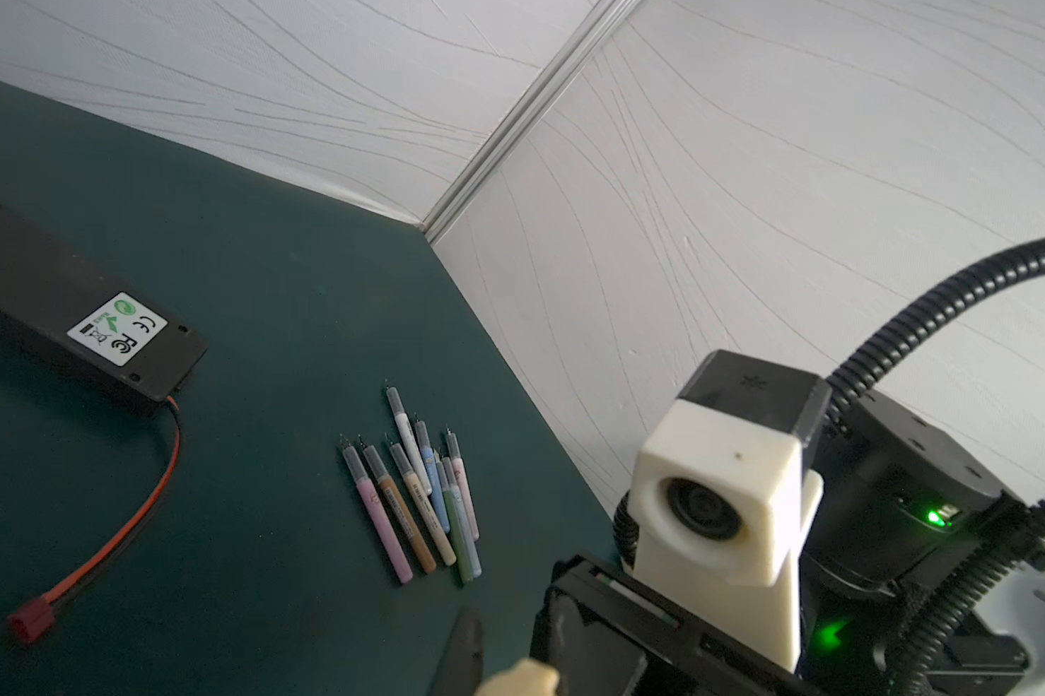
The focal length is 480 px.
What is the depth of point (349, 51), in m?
0.535
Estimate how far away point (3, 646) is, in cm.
20.0
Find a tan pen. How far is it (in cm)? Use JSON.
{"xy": [370, 453], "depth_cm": 41.0}
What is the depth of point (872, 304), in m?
0.573
